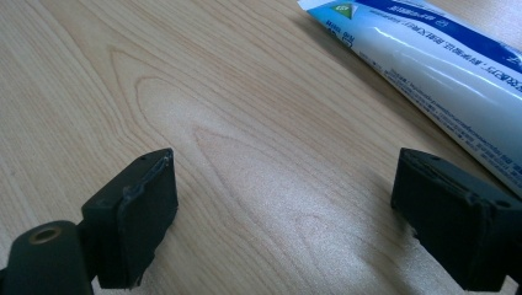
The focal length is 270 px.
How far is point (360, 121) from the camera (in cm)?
11.9
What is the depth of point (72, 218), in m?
0.10
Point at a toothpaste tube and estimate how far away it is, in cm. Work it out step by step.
Position in the image: (453, 70)
Opposite edges: (410, 98), (471, 28)
Apparent span = √((471 − 410)² + (98 − 28)²) = 93 px
Physical span ≈ 3.7 cm
Depth = focal length × physical span / apparent span = 270 × 3.7 / 93 = 10.7 cm
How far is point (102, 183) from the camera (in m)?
0.11
